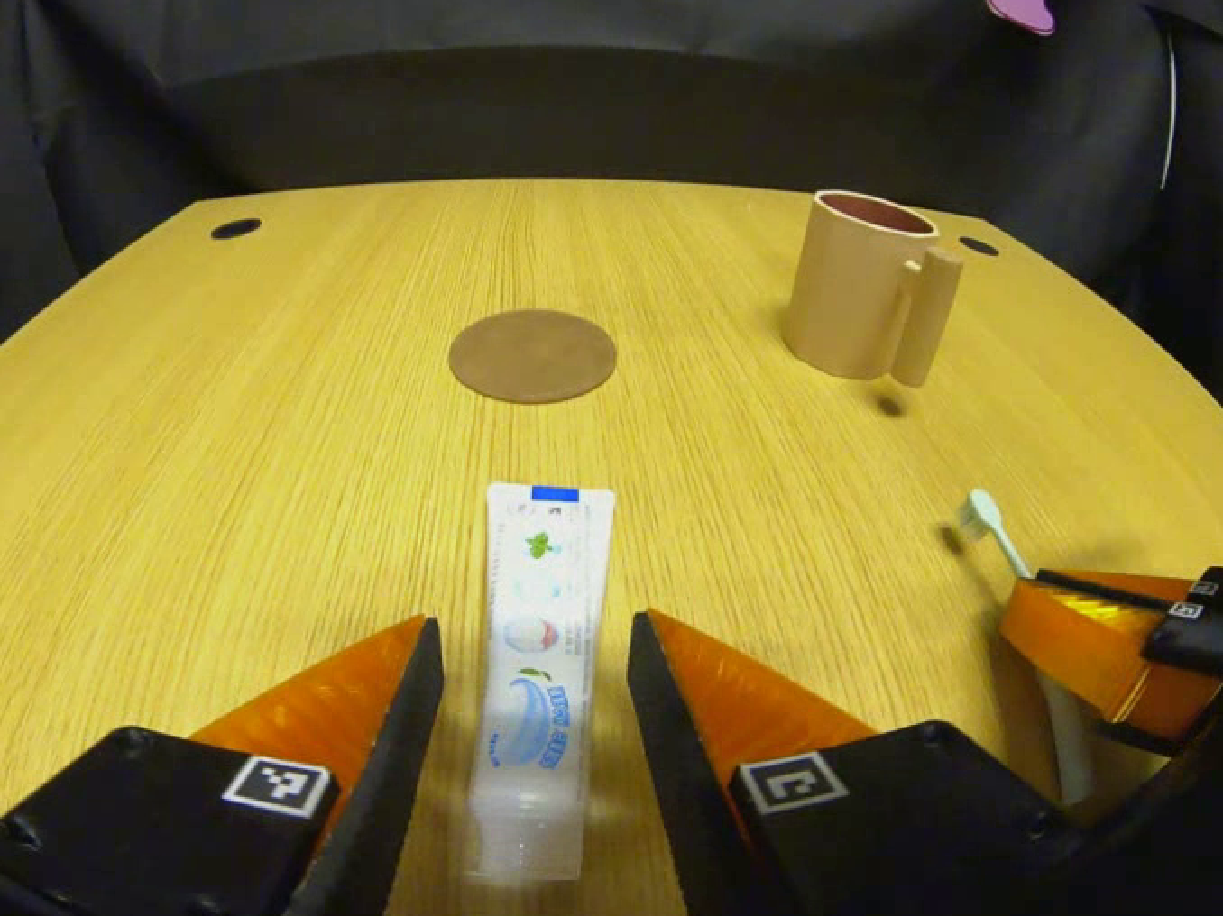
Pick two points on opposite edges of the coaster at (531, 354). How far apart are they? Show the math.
Real size: about 8.7 cm
Edge pixels: (450, 357), (616, 357)
Apparent size = 616 - 450 = 166 px
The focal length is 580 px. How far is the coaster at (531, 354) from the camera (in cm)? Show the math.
Depth = focal length * real size / apparent size = 580 * 8.7 / 166 = 30.4 cm
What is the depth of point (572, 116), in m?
0.54
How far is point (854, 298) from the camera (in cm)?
26.4
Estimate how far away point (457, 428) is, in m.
0.26
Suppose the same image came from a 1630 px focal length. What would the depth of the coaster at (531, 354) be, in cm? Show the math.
Depth = focal length * real size / apparent size = 1630 * 8.7 / 166 = 85.4 cm
